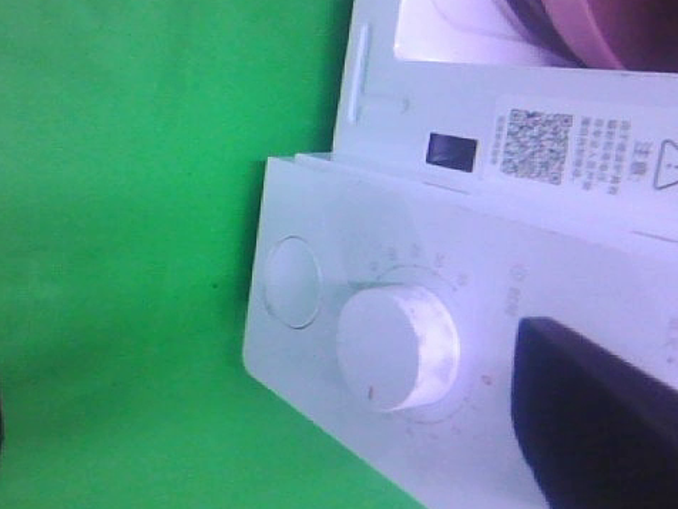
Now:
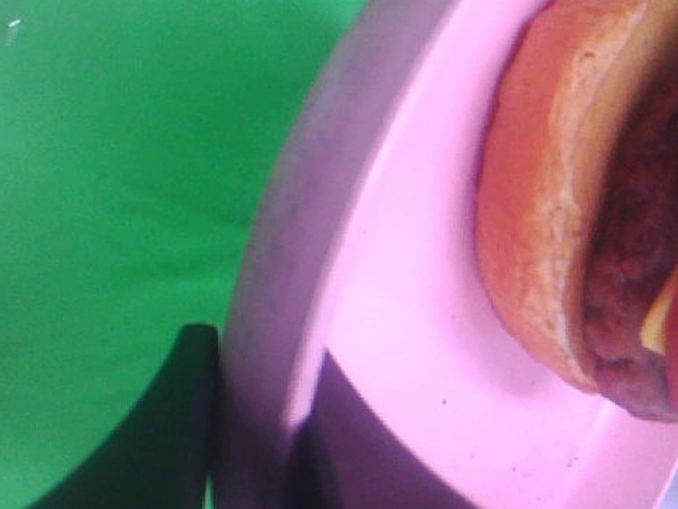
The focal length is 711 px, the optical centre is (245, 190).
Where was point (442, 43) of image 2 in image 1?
moved
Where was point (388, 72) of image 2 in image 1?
moved
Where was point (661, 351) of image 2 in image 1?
out of view
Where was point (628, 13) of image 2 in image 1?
out of view
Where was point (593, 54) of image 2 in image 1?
out of view
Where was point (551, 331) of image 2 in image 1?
out of view
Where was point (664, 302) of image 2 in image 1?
out of view
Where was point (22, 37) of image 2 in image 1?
out of view
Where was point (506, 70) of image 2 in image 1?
out of view
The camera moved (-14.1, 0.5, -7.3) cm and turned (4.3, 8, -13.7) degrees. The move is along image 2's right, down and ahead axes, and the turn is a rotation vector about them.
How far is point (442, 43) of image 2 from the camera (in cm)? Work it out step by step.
Match in image 1: it moved, so can't triangulate
Depth by eye ≈ 8.1 cm
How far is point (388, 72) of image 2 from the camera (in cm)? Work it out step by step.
Match in image 1: it moved, so can't triangulate
Depth by eye ≈ 8.3 cm
